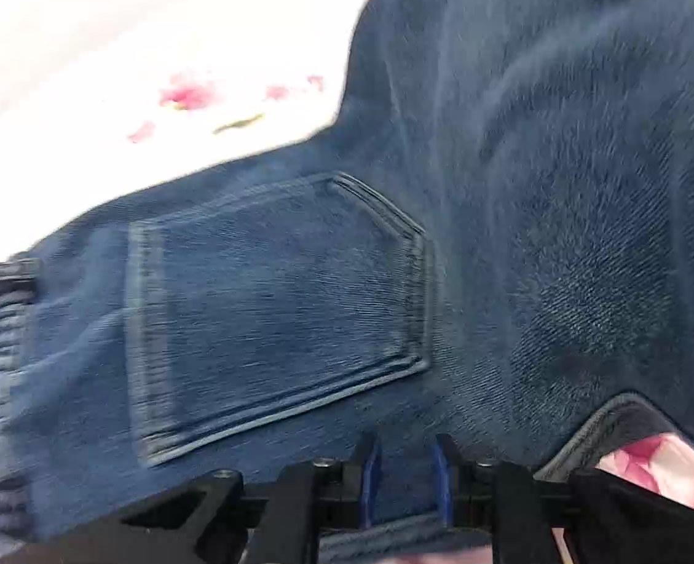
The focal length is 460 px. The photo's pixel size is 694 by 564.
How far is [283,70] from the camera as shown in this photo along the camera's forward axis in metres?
0.39

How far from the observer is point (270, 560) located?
6.2 centimetres

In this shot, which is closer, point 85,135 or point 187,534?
point 187,534

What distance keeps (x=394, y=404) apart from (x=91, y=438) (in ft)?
0.49

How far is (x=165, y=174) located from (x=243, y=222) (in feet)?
0.39

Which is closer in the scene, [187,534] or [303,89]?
[187,534]

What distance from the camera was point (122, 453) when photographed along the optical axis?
7.19 inches

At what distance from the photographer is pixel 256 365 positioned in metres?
0.20

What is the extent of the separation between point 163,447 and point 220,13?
0.59 metres

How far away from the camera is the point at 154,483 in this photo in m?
0.17

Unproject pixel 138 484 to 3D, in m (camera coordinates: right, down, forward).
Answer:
(-0.095, 0.086, 0.173)

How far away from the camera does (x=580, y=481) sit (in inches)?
3.15

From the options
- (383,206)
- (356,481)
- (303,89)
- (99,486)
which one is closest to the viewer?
(356,481)

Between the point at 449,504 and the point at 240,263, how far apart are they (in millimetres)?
174

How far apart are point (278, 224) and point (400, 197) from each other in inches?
2.70

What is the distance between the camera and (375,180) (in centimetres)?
26.0

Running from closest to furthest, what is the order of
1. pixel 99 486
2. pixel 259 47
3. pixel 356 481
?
pixel 356 481 < pixel 99 486 < pixel 259 47

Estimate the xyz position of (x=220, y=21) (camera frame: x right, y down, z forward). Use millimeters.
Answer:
(-176, -347, 519)

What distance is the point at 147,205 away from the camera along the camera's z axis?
0.27m

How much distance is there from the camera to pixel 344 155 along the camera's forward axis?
279 mm

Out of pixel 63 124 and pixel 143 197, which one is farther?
pixel 63 124

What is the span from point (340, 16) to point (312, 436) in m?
0.45

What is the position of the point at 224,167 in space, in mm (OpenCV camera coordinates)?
(-84, -78, 298)
